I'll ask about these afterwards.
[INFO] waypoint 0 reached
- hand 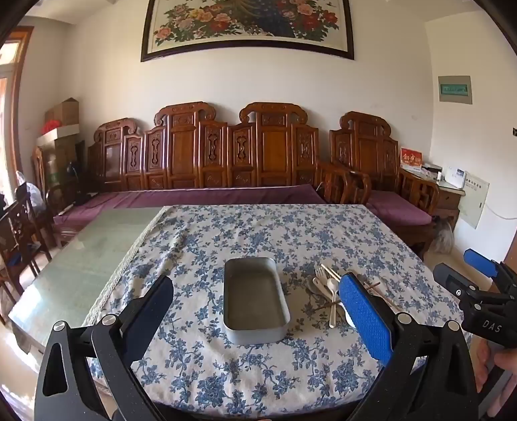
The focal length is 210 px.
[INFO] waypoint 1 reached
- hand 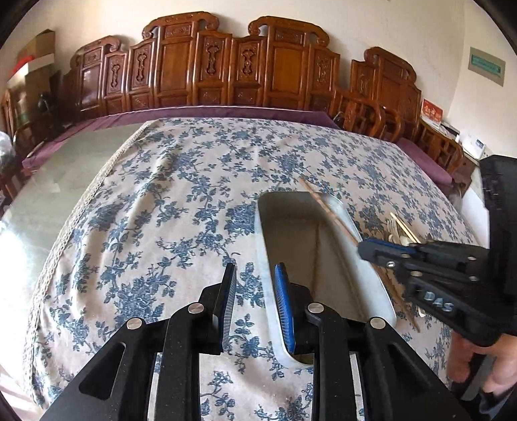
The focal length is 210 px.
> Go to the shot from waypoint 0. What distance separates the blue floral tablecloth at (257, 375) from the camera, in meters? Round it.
0.27 m.
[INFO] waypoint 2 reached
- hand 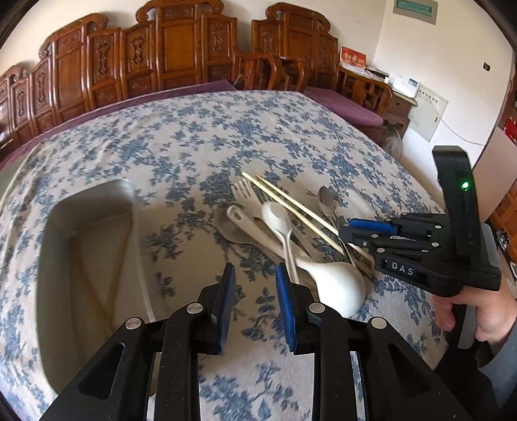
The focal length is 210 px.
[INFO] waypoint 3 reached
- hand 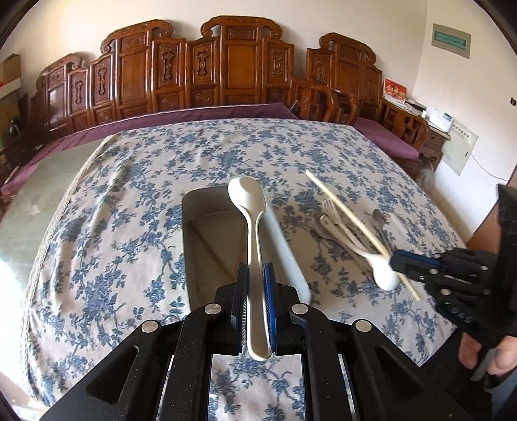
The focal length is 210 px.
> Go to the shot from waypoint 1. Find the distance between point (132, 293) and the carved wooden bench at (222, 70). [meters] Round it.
1.28 m.
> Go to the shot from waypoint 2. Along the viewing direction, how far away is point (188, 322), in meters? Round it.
0.07 m.
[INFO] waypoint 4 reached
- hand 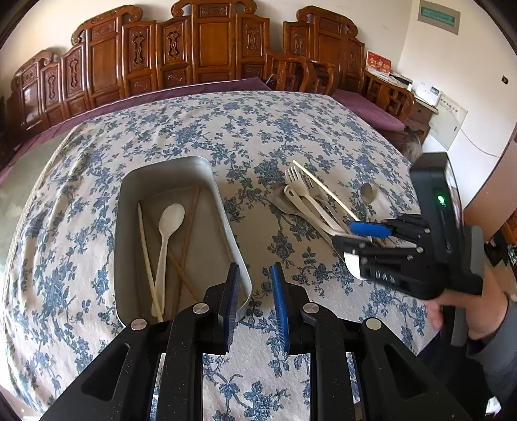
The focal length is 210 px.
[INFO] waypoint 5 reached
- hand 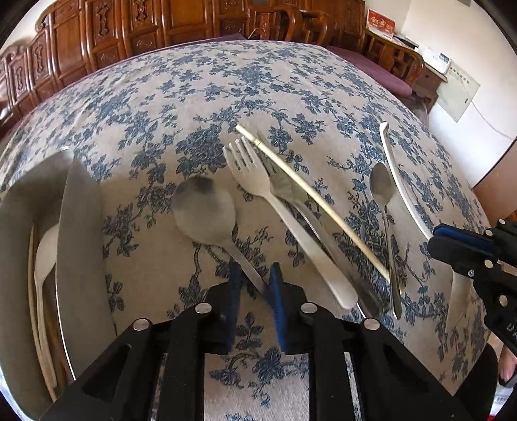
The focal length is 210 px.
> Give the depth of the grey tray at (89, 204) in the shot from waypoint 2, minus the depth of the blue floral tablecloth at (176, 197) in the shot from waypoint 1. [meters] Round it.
-0.14 m.
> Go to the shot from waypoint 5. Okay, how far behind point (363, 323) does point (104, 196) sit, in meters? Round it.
0.08 m.
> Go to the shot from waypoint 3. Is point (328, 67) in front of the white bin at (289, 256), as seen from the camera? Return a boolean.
False
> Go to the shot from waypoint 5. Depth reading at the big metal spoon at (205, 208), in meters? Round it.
0.14 m.
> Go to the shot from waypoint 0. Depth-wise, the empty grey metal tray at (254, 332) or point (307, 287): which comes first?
The empty grey metal tray at (254, 332).
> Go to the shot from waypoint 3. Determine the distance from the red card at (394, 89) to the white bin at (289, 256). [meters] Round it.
1.91 m.
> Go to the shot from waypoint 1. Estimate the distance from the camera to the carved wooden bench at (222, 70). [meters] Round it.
1.04 m.
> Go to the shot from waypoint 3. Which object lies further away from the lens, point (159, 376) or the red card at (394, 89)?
The red card at (394, 89).
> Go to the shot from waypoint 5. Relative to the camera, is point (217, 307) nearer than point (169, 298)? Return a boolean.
True
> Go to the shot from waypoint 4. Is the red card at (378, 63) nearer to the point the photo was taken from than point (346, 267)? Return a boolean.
False
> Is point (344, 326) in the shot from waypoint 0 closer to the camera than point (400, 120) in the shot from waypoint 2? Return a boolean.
True
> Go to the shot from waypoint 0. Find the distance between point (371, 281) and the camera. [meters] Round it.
0.48 m.
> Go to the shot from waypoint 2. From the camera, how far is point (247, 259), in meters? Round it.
0.20 m.
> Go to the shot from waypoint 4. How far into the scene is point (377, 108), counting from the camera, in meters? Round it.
1.07 m.
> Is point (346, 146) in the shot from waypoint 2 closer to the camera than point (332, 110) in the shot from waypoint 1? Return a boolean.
True
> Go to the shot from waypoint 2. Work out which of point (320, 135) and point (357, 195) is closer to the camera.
Point (357, 195).
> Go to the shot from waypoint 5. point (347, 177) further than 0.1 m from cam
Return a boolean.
True
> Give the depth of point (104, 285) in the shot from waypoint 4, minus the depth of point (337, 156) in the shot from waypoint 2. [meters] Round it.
-0.19 m.
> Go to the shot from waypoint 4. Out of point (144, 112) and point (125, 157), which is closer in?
Point (125, 157).
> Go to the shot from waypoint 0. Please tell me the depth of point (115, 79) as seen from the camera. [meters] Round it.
1.25 m.
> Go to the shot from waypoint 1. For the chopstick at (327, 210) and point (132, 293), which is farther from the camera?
The chopstick at (327, 210).
